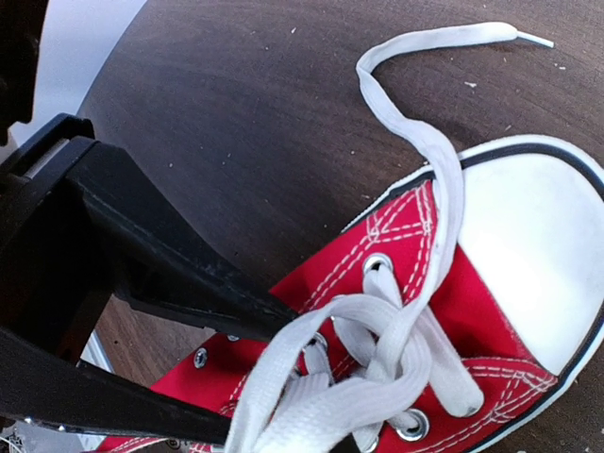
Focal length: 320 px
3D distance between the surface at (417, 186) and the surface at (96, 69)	20.1 inches.
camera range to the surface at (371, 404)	2.5 inches.
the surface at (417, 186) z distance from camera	3.5 inches.
